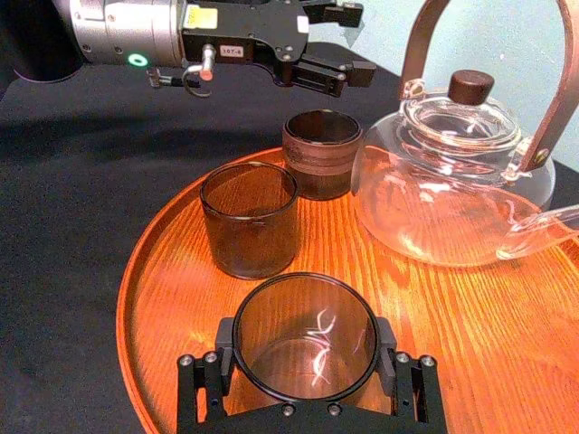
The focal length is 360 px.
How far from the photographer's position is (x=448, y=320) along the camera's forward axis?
22.7 centimetres

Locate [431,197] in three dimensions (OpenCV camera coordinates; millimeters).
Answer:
(91, -16, 231)

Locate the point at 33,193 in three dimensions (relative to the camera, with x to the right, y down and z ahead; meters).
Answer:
(-0.251, -0.029, 0.343)

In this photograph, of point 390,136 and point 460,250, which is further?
point 390,136

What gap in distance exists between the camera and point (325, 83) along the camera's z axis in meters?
0.27

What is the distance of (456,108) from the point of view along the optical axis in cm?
23.7

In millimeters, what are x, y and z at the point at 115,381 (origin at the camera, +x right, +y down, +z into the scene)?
(-101, 91, 201)

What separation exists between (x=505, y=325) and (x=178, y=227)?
9.76 inches

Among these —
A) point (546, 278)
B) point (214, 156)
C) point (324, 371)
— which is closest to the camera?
point (324, 371)

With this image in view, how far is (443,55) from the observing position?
1.672ft

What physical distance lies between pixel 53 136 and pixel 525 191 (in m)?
0.49

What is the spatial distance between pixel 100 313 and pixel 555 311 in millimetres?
300

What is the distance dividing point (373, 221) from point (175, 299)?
15.0 cm

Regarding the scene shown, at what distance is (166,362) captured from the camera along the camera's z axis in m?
0.20

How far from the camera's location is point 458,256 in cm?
24.2

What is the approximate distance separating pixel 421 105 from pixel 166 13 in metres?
0.20

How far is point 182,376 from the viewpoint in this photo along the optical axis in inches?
5.76

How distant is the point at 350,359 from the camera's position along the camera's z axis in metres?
0.18

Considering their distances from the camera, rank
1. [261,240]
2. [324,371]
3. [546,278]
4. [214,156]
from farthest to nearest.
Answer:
[214,156] → [546,278] → [261,240] → [324,371]

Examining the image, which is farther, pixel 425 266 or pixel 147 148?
pixel 147 148

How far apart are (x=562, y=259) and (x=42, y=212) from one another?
17.10 inches

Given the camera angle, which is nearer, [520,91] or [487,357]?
[487,357]

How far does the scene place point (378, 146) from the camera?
0.854 feet
